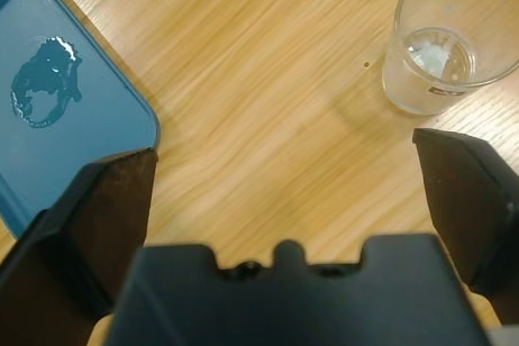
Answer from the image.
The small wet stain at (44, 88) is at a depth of 0.307 meters.
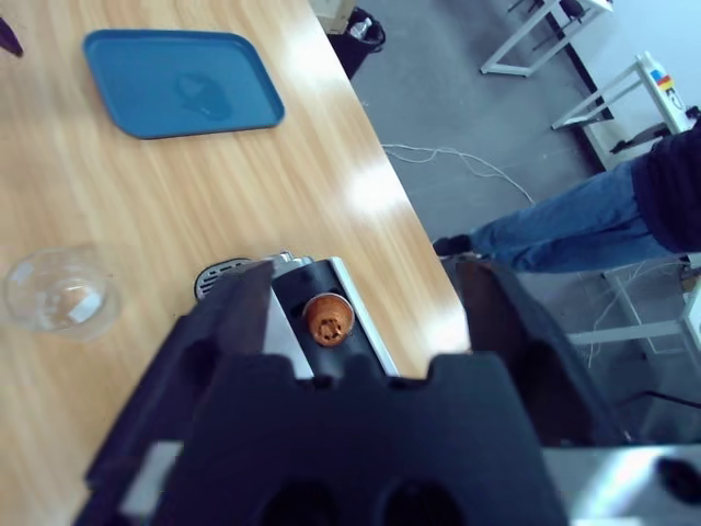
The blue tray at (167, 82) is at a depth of 0.439 meters.
